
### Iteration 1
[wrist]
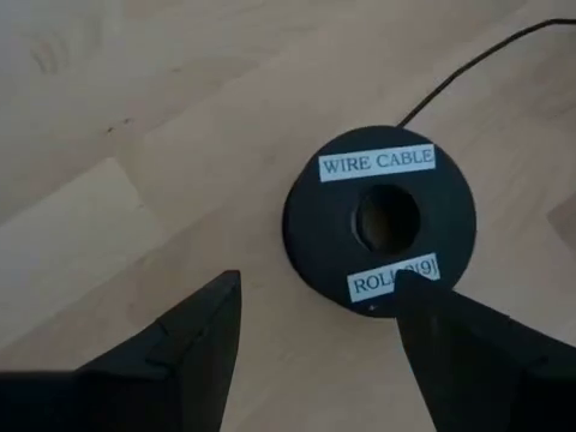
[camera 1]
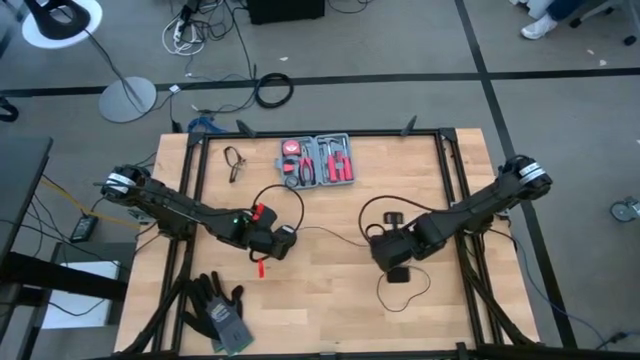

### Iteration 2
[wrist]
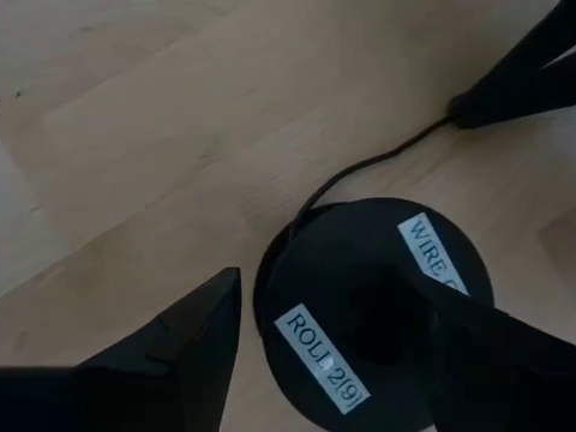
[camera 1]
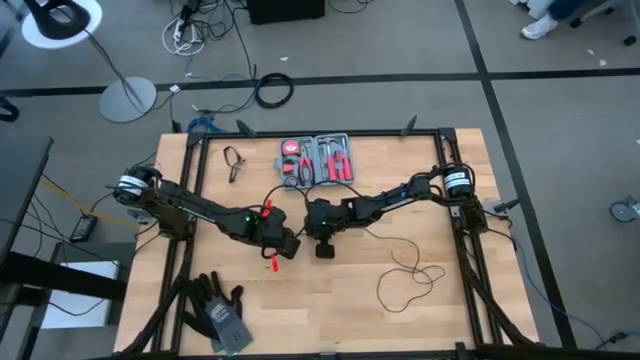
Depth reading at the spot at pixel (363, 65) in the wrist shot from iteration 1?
It's 0.18 meters away.
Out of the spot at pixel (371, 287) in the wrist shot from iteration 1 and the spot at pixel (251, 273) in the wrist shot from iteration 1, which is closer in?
It looks like the spot at pixel (371, 287) in the wrist shot from iteration 1 is nearer.
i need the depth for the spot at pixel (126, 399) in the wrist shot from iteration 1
It's about 0.04 meters away.
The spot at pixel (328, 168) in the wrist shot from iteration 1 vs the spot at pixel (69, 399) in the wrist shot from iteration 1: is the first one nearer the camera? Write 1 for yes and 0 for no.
0
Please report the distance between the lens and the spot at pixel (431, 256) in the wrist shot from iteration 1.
Roughly 0.13 meters.
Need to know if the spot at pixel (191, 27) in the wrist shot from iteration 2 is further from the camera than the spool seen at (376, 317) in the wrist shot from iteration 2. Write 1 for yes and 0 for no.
1
